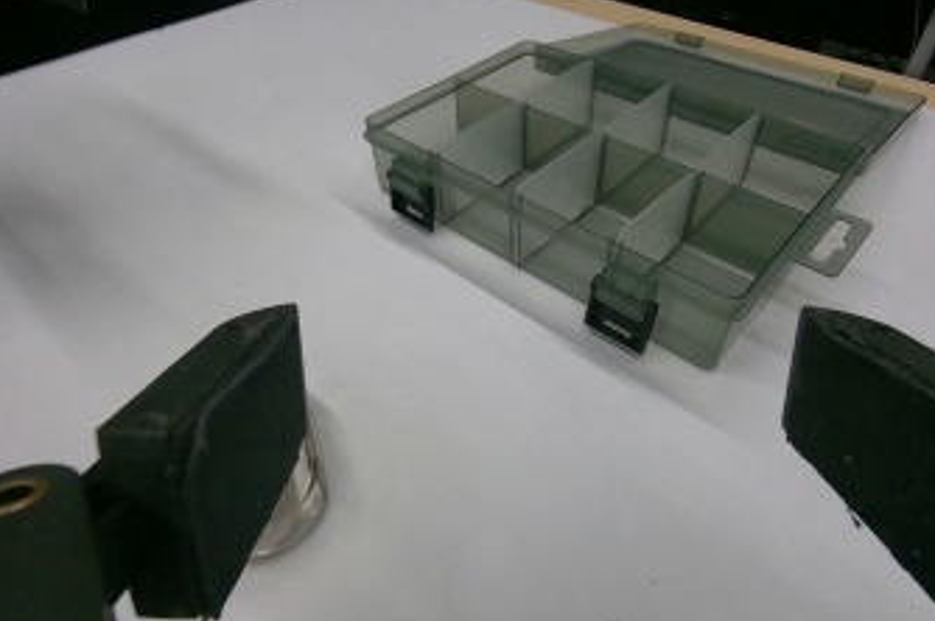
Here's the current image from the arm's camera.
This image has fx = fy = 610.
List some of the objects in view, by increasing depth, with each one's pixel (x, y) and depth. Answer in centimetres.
clear glass cup: [303, 499]; 18.7 cm
clear plastic compartment box: [662, 183]; 27.9 cm

